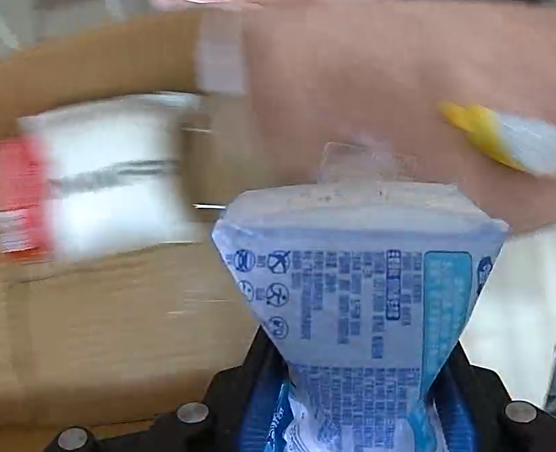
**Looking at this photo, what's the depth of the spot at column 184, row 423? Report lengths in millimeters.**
It's roughly 76 millimeters from the lens.

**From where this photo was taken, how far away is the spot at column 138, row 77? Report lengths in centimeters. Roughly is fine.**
Estimated at 27 centimeters.

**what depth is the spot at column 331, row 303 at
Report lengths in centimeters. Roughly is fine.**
Somewhere near 8 centimeters.

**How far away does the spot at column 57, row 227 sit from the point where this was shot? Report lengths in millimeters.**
The spot at column 57, row 227 sits about 243 millimeters away.

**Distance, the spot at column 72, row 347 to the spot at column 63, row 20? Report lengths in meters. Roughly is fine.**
My estimate is 1.23 meters.

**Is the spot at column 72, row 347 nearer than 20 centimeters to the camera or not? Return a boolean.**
false

